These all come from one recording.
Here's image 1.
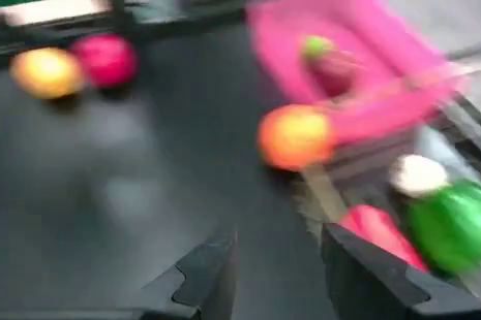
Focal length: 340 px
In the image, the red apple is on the left.
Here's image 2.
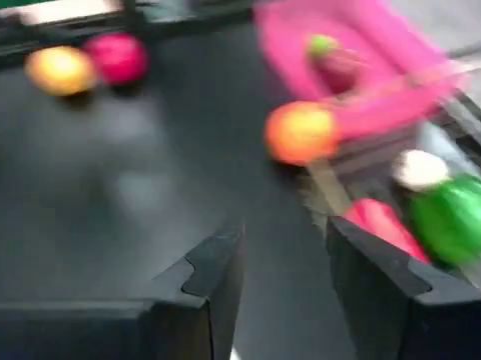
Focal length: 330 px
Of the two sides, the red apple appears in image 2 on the left.
